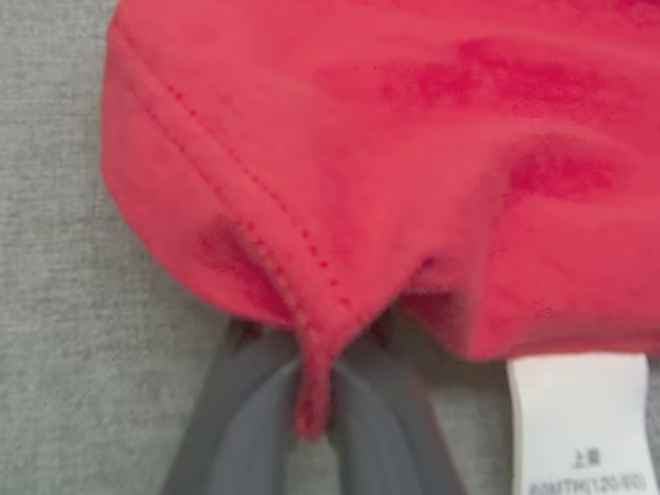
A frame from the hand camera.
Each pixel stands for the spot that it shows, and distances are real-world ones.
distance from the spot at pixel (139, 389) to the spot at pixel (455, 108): 81mm.
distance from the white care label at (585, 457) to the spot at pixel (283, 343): 60mm.
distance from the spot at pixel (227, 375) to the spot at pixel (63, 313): 50mm.
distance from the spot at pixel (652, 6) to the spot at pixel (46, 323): 164mm.
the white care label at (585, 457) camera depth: 112mm.
